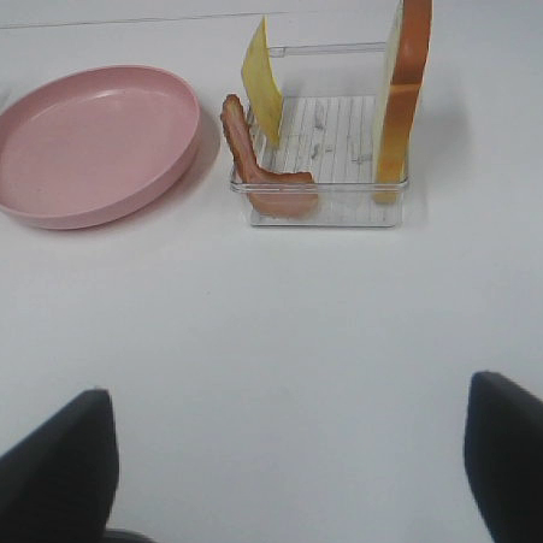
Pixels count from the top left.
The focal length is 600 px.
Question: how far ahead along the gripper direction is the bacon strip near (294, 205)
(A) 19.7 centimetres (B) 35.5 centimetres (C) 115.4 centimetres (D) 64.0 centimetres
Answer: B

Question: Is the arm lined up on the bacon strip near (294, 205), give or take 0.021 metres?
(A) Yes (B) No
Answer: B

